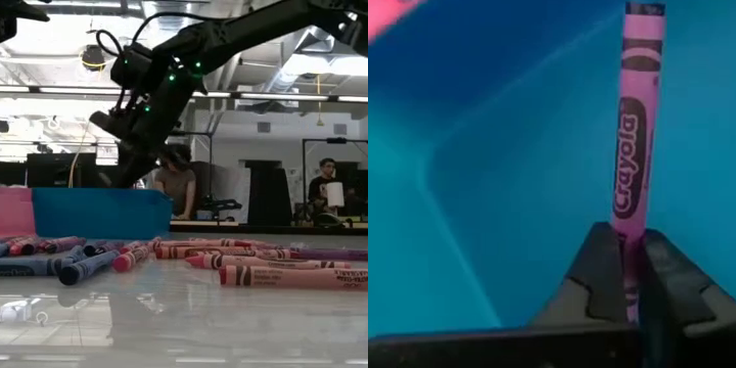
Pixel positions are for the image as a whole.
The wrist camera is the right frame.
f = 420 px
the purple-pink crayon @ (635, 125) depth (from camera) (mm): 95
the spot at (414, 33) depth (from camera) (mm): 170
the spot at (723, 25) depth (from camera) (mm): 187
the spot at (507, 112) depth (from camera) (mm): 212
